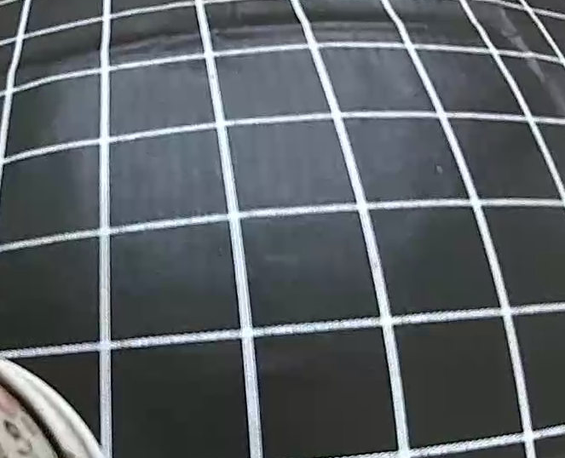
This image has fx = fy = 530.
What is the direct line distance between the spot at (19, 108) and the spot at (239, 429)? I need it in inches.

~7.3 inches

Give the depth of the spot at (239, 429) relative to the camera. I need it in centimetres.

16.3 centimetres, roughly.

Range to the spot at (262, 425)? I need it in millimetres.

164 millimetres or so.

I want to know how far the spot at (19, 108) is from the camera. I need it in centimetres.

Close to 23.1 centimetres.

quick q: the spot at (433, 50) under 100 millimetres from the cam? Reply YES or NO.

NO

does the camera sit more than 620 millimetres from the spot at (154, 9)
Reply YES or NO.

NO

